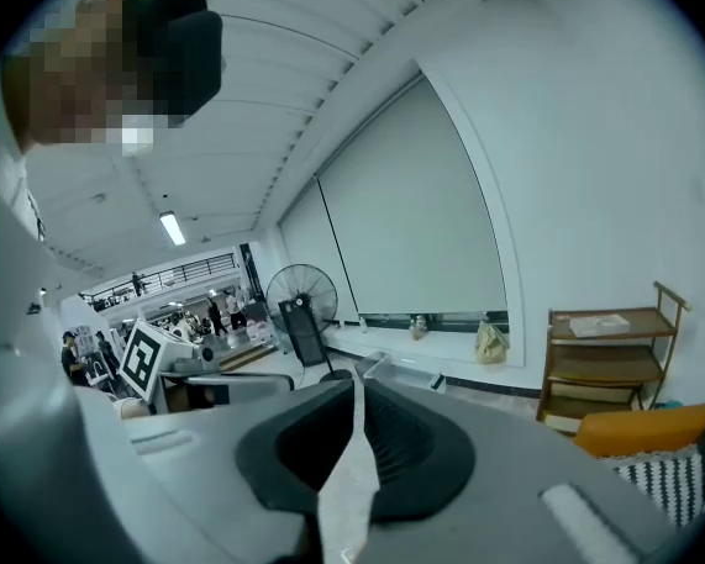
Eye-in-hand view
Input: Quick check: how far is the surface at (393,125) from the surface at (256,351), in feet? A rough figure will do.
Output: About 14 ft apart.
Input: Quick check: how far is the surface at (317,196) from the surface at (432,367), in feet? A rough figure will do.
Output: About 8 ft apart.
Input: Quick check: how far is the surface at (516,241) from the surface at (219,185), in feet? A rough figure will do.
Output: About 10 ft apart.
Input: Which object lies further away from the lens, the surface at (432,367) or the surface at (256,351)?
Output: Farther: the surface at (256,351)
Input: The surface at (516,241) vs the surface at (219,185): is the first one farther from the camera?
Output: nope
